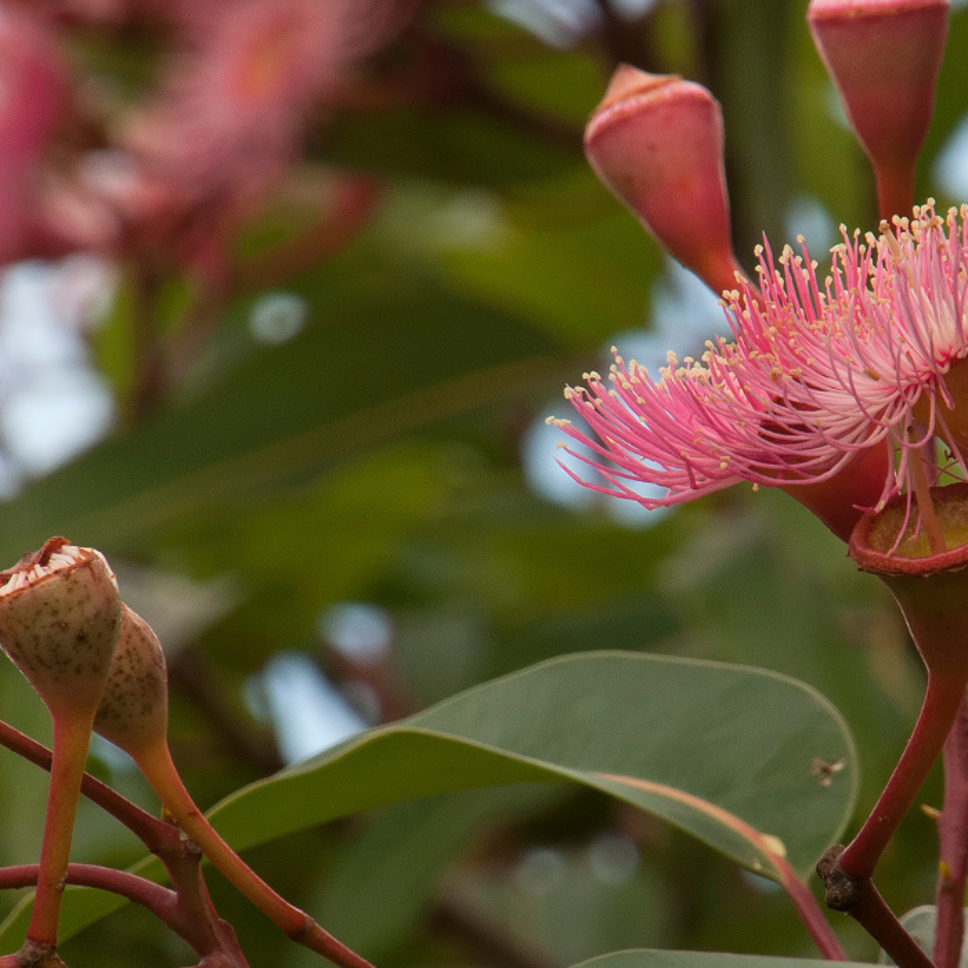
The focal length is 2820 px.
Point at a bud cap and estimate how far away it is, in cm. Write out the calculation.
Position in the image: (668, 165)
Edges: (620, 67), (726, 291)
Apparent span = sqrt((726 - 620)^2 + (291 - 67)^2) = 248 px
True span ≈ 2.3 cm
Distance = focal length * true span / apparent span = 2820 * 2.3 / 248 = 26.2 cm
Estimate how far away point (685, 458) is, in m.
0.230
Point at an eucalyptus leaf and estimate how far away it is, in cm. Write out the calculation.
Position in the image: (585, 741)
Edges: (4, 924), (848, 741)
Apparent span = sqrt((848 - 4)^2 + (924 - 741)^2) = 864 px
True span ≈ 8.4 cm
Distance = focal length * true span / apparent span = 2820 * 8.4 / 864 = 27.4 cm
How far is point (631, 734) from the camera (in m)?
0.277
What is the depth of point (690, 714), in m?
0.277
